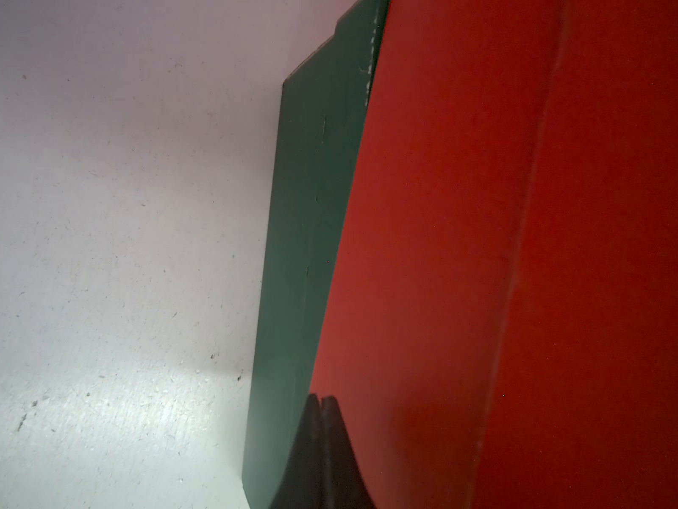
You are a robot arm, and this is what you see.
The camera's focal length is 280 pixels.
What's the length of the vector from the spot at (247,412) to the spot at (51,373)? In centimeters, please. Answer: Estimated: 14.0cm.
How far back from the lens is the spot at (46,168)? In centimeters, please. Answer: Somewhere near 15.2cm.
Can you estimate how far the spot at (168,315) is from the spot at (44,450)? In centimeters, please. Answer: The distance is about 10.0cm.
depth check: the spot at (247,412) vs the spot at (168,315), which is farther Answer: The spot at (247,412) is the farther one.
In the actual world, the spot at (46,168) is how far from the spot at (98,381)? In centimeters, please. Answer: They're about 12.9cm apart.
What is the depth value of the spot at (101,69)? In centimeters, please. Answer: Somewhere near 16.2cm.
